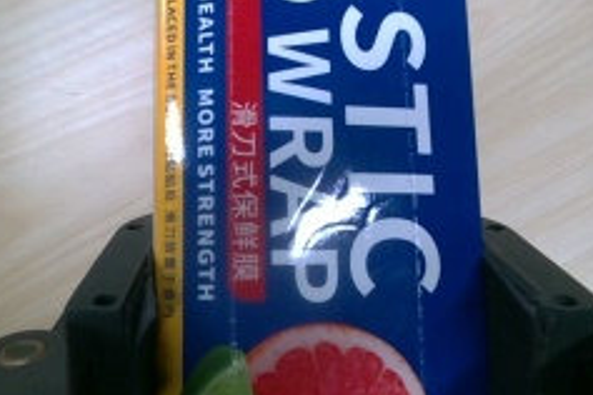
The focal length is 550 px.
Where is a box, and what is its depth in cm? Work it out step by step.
Position in the image: (319, 248)
Endpoints: (156, 216), (479, 216)
Size in the image = 479 − 156 = 323 px
Physical size ≈ 5.3 cm
Depth = focal length × physical size / size in the image = 550 × 5.3 / 323 = 9.0 cm
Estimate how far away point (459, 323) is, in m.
0.087
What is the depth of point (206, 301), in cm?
8.3
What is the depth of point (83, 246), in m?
0.231
